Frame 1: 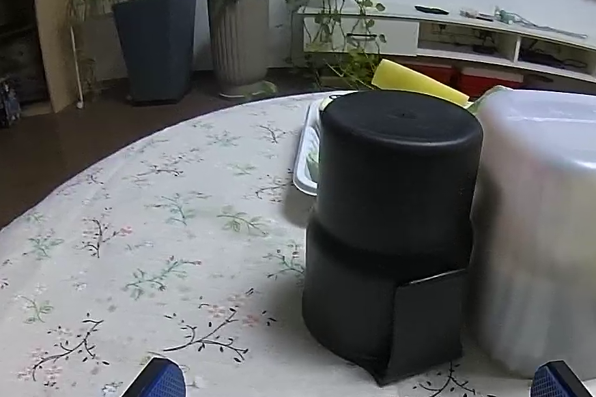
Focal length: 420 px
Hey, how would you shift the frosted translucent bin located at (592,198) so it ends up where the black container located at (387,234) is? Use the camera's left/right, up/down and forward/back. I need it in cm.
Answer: Left: 7.2 centimeters, down: 1.3 centimeters and forward: 3.0 centimeters
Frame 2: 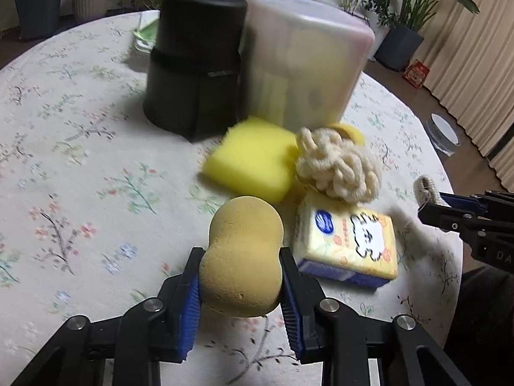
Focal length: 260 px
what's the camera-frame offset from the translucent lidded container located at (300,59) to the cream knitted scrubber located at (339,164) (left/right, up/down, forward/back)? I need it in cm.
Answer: Right: 1.2 centimeters, down: 8.2 centimeters and back: 3.0 centimeters
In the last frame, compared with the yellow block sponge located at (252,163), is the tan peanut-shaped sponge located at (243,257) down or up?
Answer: Down
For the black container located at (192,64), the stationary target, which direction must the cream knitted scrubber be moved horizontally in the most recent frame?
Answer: Left
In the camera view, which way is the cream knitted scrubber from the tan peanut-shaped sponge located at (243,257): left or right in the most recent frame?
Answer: Right
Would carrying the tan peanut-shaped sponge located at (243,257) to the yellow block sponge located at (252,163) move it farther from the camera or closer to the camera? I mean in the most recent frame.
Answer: Farther
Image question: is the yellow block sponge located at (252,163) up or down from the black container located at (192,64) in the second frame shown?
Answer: Down
